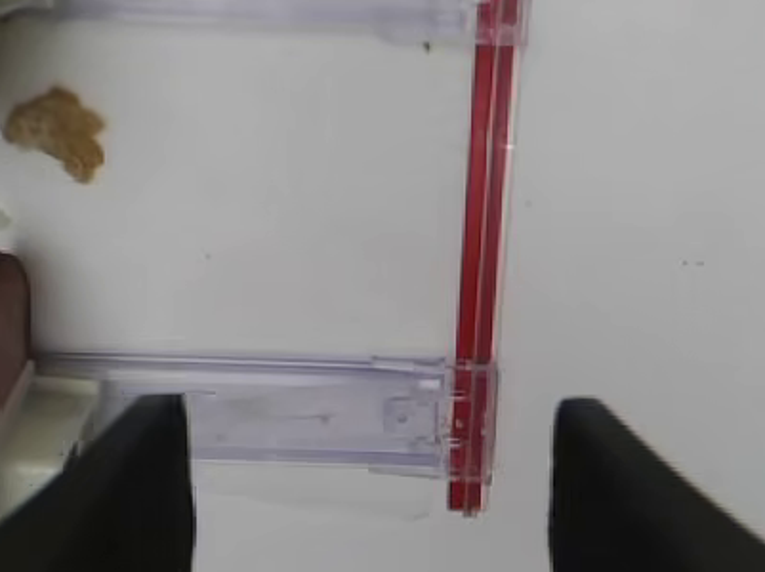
### Would the crumb be too wide to fit between fingers spread 1.2 cm apart? Format: JSON
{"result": true}

### hey, quick one: which side does the crumb need to scoot toward to be centred horizontally in the picture? Format: JSON
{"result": "right"}

